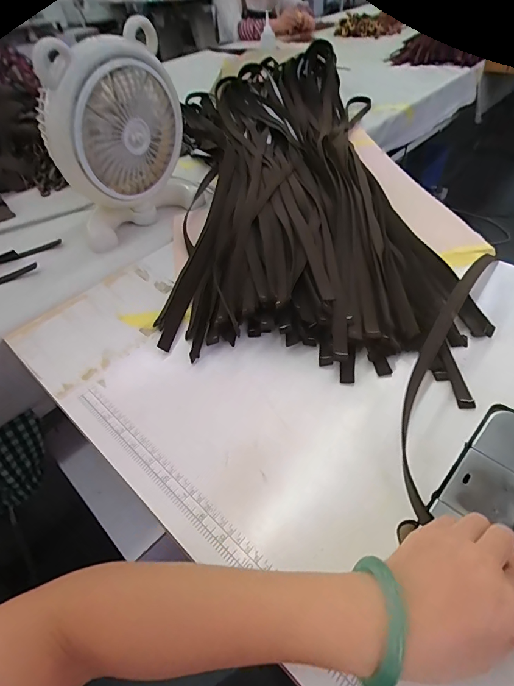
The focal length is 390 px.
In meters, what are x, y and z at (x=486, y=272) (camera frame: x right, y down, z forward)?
(0.307, -0.095, 0.521)

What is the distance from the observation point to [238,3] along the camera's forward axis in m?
2.032

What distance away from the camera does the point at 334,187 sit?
0.625m

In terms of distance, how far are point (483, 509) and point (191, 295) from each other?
1.303 feet

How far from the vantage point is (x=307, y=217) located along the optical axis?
1.822 feet

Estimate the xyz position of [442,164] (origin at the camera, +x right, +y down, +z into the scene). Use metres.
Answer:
(1.000, -0.960, 2.099)

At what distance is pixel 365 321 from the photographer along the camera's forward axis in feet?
1.439

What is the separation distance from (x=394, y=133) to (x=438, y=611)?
113.6cm

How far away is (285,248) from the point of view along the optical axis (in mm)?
498

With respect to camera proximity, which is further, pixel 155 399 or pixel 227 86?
pixel 227 86

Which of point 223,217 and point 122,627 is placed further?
point 223,217

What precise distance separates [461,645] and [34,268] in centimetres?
67.5

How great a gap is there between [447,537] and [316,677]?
0.407 feet

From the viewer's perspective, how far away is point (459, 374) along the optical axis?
40.7 cm

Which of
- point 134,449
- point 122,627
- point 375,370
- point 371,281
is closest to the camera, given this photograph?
point 122,627

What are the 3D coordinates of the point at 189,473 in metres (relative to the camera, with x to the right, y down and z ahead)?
(-0.063, 0.120, 0.361)

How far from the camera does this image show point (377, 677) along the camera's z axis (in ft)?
0.688

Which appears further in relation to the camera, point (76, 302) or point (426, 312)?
point (76, 302)

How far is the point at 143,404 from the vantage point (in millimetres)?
408

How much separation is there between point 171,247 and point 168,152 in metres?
0.172

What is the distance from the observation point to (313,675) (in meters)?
0.253

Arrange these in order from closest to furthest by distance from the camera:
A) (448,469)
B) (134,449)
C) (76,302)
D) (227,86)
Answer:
1. (448,469)
2. (134,449)
3. (76,302)
4. (227,86)

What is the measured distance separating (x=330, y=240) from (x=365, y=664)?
1.453 ft
